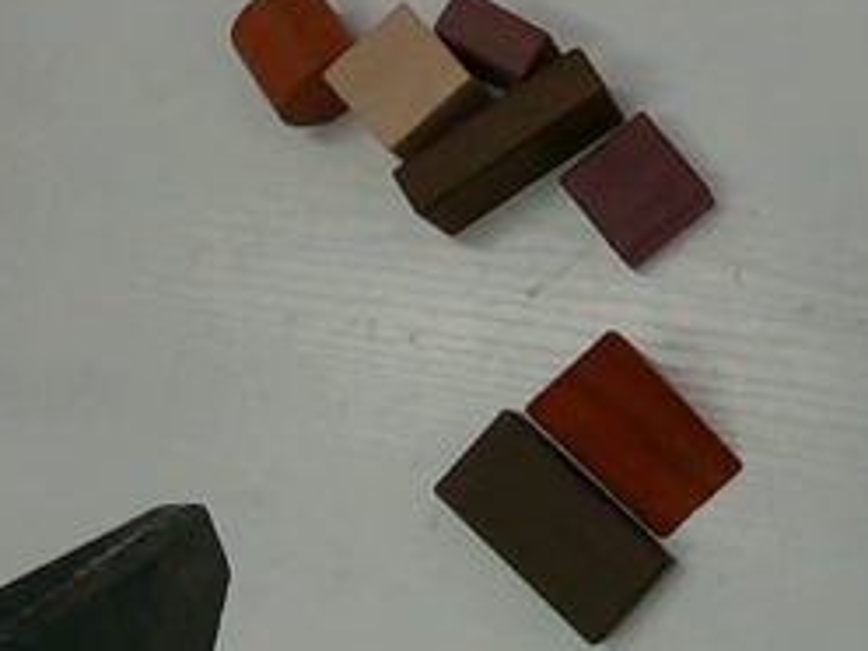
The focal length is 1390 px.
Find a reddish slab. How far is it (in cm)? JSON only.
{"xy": [635, 432], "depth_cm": 34.7}
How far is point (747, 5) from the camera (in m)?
0.378
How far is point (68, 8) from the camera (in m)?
0.415
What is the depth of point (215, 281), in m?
0.394
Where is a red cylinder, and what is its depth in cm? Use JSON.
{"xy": [288, 54], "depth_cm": 37.1}
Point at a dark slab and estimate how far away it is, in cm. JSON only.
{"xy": [551, 526], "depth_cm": 35.3}
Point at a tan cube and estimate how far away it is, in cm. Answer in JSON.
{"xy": [400, 75], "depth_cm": 36.2}
